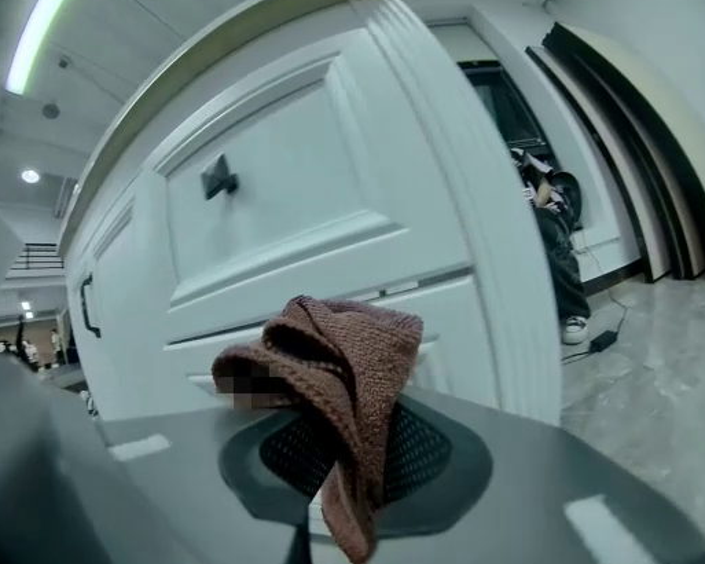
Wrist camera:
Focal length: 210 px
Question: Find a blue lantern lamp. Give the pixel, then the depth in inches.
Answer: The camera can't see the blue lantern lamp from here.

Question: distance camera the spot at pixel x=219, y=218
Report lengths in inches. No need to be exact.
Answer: 6 inches.

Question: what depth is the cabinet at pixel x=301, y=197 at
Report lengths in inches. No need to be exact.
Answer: 5 inches.

